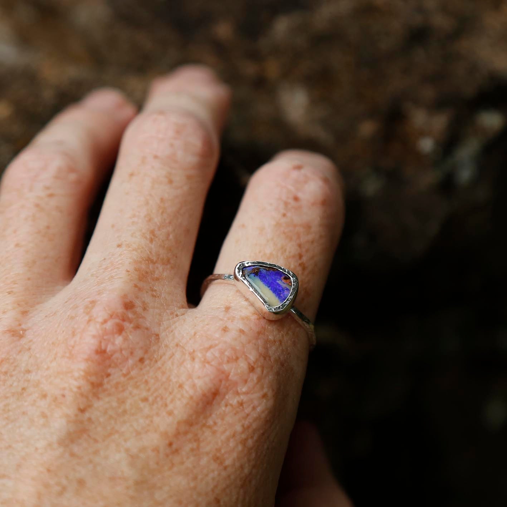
est. length of the thin silver band at [292, 311]: 2 centimetres
object length the bezel setting: 1 centimetre
distance camera to the ring at [267, 291]: 13 centimetres
the bezel setting depth value: 13 centimetres
